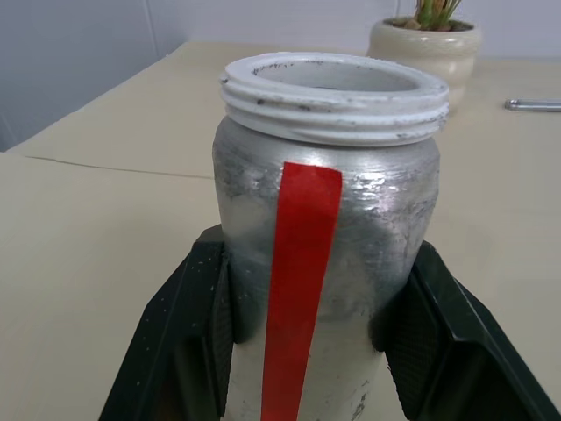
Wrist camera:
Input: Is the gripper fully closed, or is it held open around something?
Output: It is held partly open, with its fingers around a silver container.
Input: In three-dimensional space, how far apart are the spot at pixel (500, 332) and the lidless grey red-striped jar at (326, 238) in mm?
Output: 35 mm
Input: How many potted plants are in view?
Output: There is one potted plant.
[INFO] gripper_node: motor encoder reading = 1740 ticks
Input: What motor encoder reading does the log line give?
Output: 1740 ticks
Input: Say which is more distant from the camera: the spot at pixel (127, 175) or the spot at pixel (216, 304).
Output: the spot at pixel (127, 175)
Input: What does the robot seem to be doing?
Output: Gripping a silver container
Input: Camera-to-lidless grey red-striped jar at (326, 238) range in mm?
Output: 59 mm
